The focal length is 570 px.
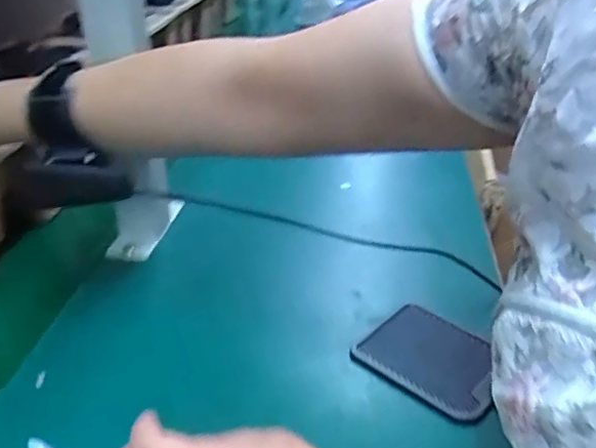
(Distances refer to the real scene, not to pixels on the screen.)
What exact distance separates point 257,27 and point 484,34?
5.223 ft

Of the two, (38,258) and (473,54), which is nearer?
(473,54)

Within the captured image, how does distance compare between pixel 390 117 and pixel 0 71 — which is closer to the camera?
pixel 390 117

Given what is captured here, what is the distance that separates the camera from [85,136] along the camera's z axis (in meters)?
0.405

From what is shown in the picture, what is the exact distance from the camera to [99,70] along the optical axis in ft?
1.280

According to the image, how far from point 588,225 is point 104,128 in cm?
31.3

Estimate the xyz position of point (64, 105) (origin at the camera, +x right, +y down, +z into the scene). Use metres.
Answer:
(-0.159, -0.081, 0.395)

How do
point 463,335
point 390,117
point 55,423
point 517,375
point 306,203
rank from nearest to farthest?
point 517,375
point 390,117
point 55,423
point 463,335
point 306,203

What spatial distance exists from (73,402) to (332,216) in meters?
0.336

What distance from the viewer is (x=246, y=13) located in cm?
164.7

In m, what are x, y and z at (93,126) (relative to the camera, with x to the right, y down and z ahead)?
(-0.141, -0.067, 0.400)

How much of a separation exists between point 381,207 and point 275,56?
1.066ft

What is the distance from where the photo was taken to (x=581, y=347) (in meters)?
0.220

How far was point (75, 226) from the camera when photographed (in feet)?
1.801

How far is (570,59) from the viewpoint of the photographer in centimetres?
20.9

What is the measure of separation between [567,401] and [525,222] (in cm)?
8.2

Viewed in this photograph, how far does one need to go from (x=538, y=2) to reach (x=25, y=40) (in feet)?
2.132

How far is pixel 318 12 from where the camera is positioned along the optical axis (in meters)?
1.249

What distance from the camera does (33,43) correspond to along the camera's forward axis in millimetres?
710

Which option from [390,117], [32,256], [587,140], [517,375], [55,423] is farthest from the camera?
[32,256]

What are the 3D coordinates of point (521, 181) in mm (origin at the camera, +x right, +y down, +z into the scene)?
(100, -19, 255)

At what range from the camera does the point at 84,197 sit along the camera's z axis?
0.427m
